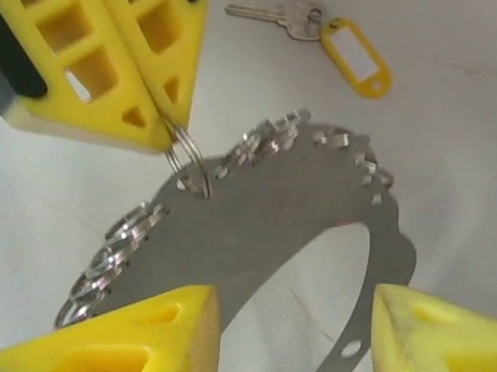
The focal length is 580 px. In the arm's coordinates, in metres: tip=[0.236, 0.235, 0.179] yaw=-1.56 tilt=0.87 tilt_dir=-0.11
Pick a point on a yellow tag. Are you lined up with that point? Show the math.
Yellow tag: at (336, 43)
Going straight down, the gripper lands at: (239, 333)
Offset right in the image ≈ 0.045 m
Offset up in the image ≈ 0.144 m
Image right, in the arm's axes = (cos(yaw), sin(yaw)) = (cos(-1.56), sin(-1.56)) = (0.011, -1.000)
Image up, in the arm's axes = (-sin(yaw), cos(yaw)) = (1.000, 0.011)
Move = offset right × image right + offset up × image up = 0.045 × (0.011, -1.000) + 0.144 × (1.000, 0.011) = (0.144, -0.043) m
Goal = tip + move = (0.236, 0.235) + (0.144, -0.043) = (0.380, 0.192) m
Distance to move = √(0.144² + (-0.043)²) = 0.150 m
Lined up (within 0.02 m)? 0.150 ≥ 0.02, so no
